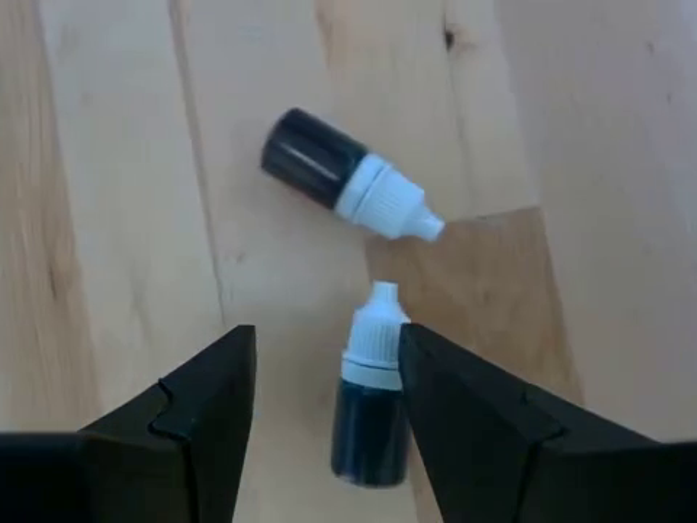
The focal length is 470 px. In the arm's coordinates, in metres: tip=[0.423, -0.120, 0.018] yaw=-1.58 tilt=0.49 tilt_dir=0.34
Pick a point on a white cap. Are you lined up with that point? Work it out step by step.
White cap: at (369, 356)
Going straight down, the gripper lands at: (338, 343)
Offset right in the image: about 0.009 m
Offset up in the image: about -0.002 m
Image right, in the arm's axes = (cos(yaw), sin(yaw)) = (cos(-1.58), sin(-1.58)) = (-0.009, -1.000)
Image up, in the arm's axes = (-sin(yaw), cos(yaw)) = (1.000, -0.009)
Move = offset right * image right + offset up * image up = 0.009 * (-0.009, -1.000) + (-0.002) * (1.000, -0.009) = (-0.002, -0.009) m
Goal = tip + move = (0.423, -0.120) + (-0.002, -0.009) = (0.421, -0.129) m
Length of the move = sqrt((-0.002)^2 + (-0.009)^2) = 0.009 m
Lined up (within 0.02 m)? 0.009 < 0.02, so yes
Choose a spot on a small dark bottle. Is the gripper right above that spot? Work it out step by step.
Small dark bottle: at (369, 422)
Going straight down, the gripper lands at: (338, 343)
Offset right in the image: about 0.008 m
Offset up in the image: about -0.017 m
Image right, in the arm's axes = (cos(yaw), sin(yaw)) = (cos(-1.58), sin(-1.58)) = (-0.009, -1.000)
Image up, in the arm's axes = (-sin(yaw), cos(yaw)) = (1.000, -0.009)
Move = offset right * image right + offset up * image up = 0.008 * (-0.009, -1.000) + (-0.017) * (1.000, -0.009) = (-0.017, -0.008) m
Goal = tip + move = (0.423, -0.120) + (-0.017, -0.008) = (0.406, -0.128) m
Length of the move = sqrt((-0.017)^2 + (-0.008)^2) = 0.019 m
Lined up (within 0.02 m)? 0.019 < 0.02, so yes
